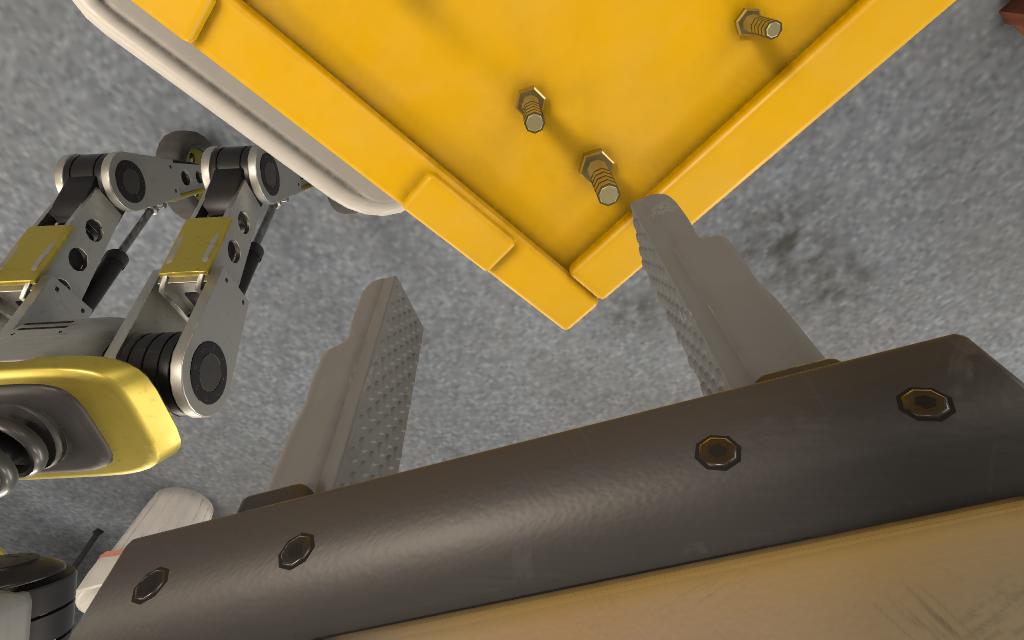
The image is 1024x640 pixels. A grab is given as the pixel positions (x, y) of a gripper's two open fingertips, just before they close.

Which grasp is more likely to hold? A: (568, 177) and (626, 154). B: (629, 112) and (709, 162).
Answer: A

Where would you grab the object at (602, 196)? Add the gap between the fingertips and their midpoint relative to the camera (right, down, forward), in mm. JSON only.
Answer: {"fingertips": [[597, 207], [602, 138]], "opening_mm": 41, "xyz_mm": [51, -85, 315]}

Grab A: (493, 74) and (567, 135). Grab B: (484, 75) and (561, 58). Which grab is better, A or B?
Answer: A

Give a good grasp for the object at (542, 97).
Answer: [[525, 75], [536, 135]]

